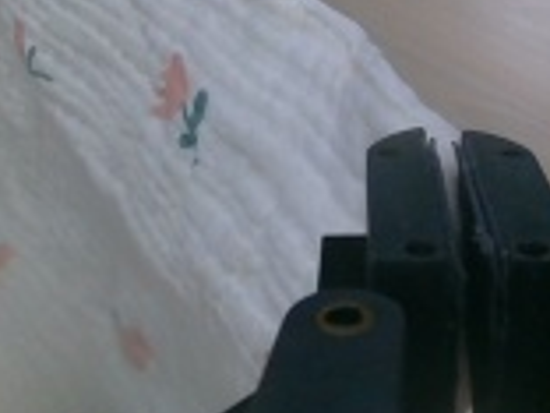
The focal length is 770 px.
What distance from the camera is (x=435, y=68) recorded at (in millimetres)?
331

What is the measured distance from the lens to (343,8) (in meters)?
0.372

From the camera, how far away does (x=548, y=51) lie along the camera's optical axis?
0.321m

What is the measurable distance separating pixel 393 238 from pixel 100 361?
0.207 meters

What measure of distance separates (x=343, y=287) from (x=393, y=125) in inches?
2.36

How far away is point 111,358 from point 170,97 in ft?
0.392

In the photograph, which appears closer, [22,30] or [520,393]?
[520,393]

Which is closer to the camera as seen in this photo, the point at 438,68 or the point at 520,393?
the point at 520,393

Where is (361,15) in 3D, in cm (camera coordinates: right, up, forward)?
(4.2, 9.3, 36.5)

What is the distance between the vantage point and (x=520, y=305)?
7.5cm

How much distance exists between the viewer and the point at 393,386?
0.061 metres

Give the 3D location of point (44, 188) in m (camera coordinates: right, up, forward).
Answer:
(-0.084, 0.007, 0.298)

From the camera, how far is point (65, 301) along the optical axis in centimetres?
29.0

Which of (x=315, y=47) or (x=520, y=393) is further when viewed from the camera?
(x=315, y=47)

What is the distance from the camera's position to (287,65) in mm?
163

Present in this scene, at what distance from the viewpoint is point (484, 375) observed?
8.0 cm

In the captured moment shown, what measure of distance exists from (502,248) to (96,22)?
0.153 meters

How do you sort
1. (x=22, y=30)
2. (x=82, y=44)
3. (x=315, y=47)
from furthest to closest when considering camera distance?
(x=22, y=30) > (x=82, y=44) > (x=315, y=47)

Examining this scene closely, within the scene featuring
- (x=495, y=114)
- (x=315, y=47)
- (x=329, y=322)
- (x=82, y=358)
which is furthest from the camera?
(x=495, y=114)

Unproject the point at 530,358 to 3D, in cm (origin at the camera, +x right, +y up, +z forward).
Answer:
(2.6, -1.5, 7.6)

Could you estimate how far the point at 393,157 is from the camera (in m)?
0.098

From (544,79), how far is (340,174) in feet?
0.677
